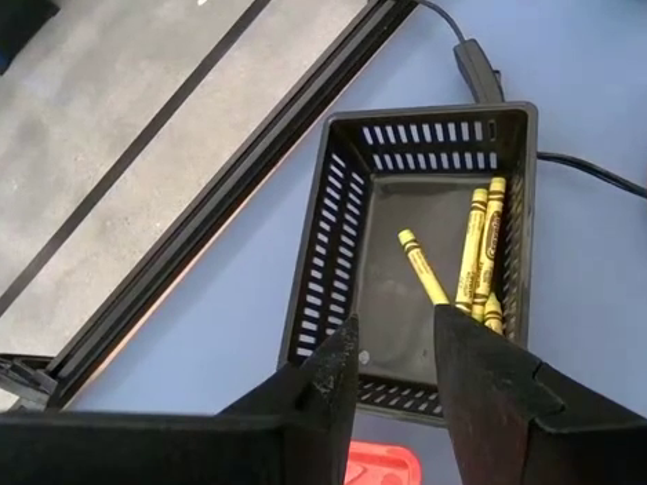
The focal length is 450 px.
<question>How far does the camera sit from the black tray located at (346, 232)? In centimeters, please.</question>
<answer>27 centimeters from the camera.</answer>
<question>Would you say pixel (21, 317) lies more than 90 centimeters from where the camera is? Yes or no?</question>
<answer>Yes</answer>
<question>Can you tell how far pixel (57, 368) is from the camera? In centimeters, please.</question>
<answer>Its depth is about 32 centimeters.</answer>
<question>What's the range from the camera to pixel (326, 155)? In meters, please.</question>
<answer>Depth: 0.25 meters.</answer>
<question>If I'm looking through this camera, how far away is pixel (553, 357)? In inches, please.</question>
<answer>Looks like 9 inches.</answer>
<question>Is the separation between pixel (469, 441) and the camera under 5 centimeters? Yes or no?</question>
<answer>No</answer>
